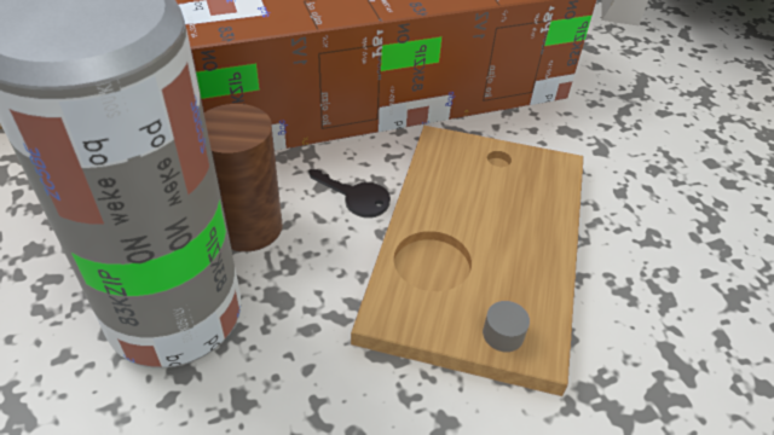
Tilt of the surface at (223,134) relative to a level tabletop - 0 deg
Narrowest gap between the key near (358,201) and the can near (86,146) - 7 cm
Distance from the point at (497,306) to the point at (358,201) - 9 cm
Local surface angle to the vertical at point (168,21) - 46 deg
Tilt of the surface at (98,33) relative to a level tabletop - 0 deg
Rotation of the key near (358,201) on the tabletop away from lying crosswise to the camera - 24 deg
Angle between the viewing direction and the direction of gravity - 44 deg
